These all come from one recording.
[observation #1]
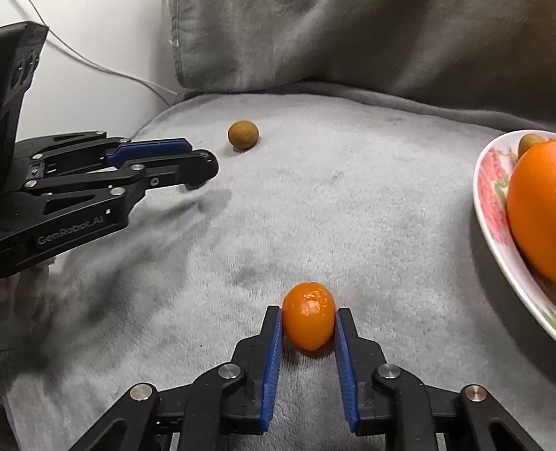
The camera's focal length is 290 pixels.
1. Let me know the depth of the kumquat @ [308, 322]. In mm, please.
110 millimeters
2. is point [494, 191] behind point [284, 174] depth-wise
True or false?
false
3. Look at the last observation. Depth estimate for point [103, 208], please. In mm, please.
112 millimeters
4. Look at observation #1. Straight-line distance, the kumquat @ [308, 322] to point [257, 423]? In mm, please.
53 millimeters
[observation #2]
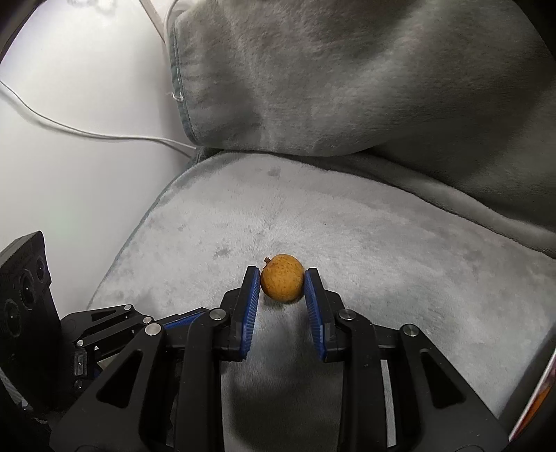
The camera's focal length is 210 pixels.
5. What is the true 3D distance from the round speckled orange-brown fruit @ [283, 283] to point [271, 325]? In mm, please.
32 millimeters
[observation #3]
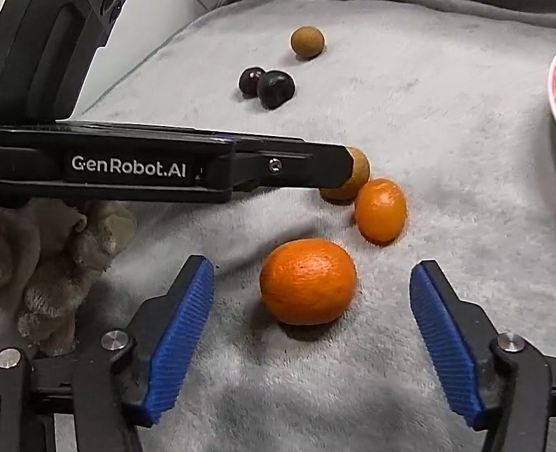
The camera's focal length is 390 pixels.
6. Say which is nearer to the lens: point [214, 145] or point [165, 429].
point [214, 145]
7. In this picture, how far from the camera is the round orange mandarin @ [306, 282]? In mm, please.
134 millimeters
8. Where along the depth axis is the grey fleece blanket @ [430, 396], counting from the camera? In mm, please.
118 millimeters
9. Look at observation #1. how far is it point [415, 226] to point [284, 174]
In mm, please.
103 millimeters
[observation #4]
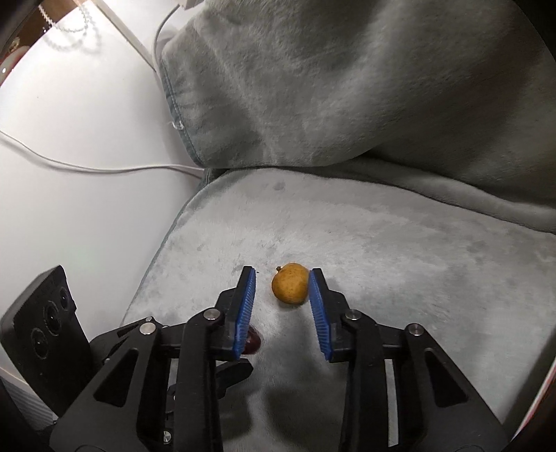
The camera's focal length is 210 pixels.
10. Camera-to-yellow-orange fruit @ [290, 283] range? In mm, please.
134 millimeters
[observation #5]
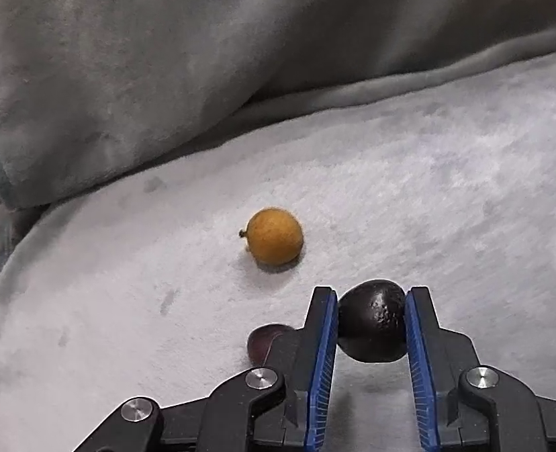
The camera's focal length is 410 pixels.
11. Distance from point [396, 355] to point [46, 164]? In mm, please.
243 millimeters
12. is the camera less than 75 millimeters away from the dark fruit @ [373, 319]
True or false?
false
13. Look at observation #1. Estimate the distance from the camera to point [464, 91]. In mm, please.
204 millimeters
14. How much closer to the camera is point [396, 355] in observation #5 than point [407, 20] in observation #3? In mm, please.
159 millimeters
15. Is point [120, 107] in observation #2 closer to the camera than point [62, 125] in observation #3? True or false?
false
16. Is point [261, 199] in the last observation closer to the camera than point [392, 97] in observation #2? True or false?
false
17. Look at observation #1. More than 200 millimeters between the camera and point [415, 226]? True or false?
false
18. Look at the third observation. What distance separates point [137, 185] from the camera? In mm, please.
104 millimeters
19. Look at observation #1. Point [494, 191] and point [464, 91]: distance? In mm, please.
144 millimeters
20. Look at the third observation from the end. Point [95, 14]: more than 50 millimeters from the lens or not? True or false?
true
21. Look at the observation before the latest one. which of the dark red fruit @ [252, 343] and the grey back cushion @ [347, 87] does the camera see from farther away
the dark red fruit
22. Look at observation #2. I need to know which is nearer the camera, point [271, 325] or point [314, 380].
point [314, 380]
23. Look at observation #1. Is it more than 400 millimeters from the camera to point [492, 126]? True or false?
false
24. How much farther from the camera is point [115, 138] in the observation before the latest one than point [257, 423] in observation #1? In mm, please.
139 millimeters
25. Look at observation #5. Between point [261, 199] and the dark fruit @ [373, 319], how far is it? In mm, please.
126 millimeters
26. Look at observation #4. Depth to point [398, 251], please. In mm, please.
127 millimeters
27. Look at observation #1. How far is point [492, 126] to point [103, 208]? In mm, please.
298 millimeters
